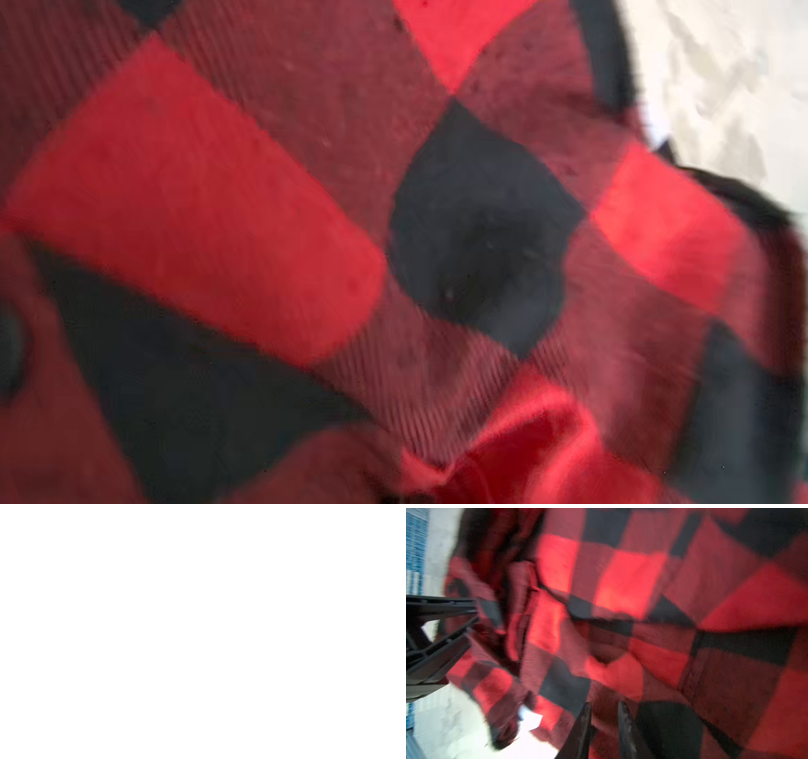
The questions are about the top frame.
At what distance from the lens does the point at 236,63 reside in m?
0.068

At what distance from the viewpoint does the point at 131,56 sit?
62 millimetres

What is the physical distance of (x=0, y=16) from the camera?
0.183ft

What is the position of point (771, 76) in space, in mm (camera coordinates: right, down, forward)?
(202, -90, 254)

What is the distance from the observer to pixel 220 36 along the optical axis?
0.067 meters

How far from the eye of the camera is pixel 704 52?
0.207 meters

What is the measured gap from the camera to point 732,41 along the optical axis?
0.733ft

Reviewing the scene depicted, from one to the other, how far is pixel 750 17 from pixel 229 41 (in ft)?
0.891

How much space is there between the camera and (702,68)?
207mm

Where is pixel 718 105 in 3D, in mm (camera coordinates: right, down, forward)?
(149, -65, 220)

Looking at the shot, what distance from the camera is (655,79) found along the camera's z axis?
185mm

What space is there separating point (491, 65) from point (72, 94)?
0.229 ft

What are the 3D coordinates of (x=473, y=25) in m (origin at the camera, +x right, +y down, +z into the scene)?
(0.013, -0.041, 0.089)

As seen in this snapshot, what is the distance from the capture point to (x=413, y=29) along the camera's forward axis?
0.082 metres
